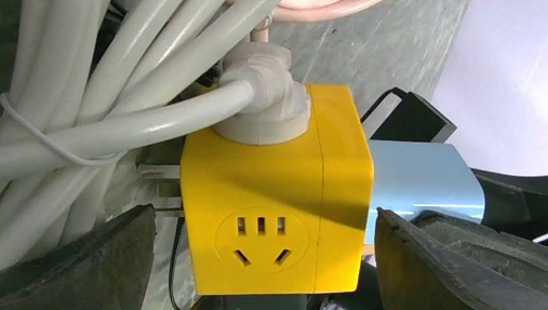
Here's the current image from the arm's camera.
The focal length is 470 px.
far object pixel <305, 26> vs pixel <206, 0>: pixel <305, 26>
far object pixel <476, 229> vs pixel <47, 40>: pixel <476, 229>
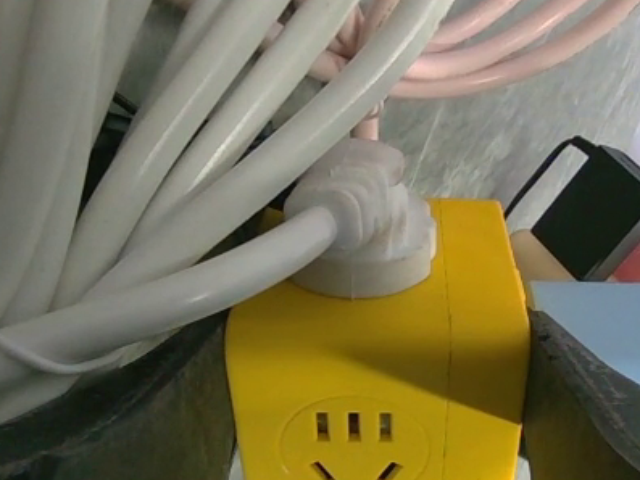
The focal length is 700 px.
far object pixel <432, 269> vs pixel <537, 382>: pixel <432, 269>
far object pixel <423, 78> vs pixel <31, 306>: pixel <423, 78>
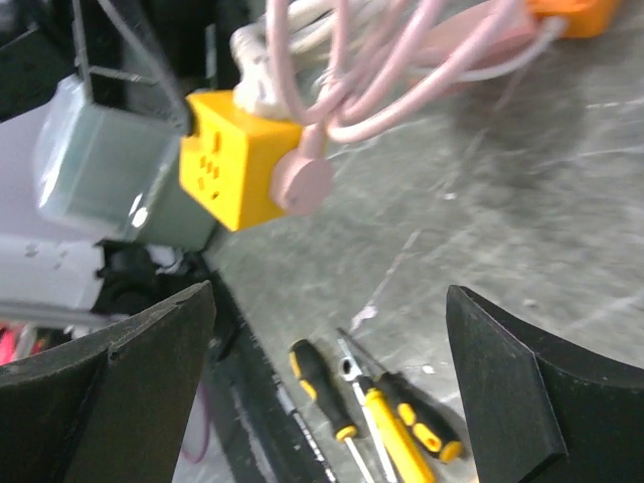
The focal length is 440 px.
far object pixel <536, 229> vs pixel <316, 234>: pixel <316, 234>
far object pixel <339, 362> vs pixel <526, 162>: pixel <339, 362>
